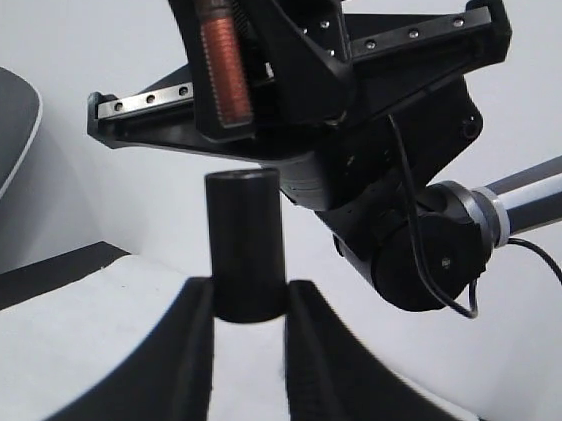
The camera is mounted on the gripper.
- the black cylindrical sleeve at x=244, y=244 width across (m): 0.017
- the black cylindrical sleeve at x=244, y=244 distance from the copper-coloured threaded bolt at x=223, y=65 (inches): 2.2
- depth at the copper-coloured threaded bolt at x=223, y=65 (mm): 139
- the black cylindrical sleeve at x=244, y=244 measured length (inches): 1.3
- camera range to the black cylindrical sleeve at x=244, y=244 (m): 0.110
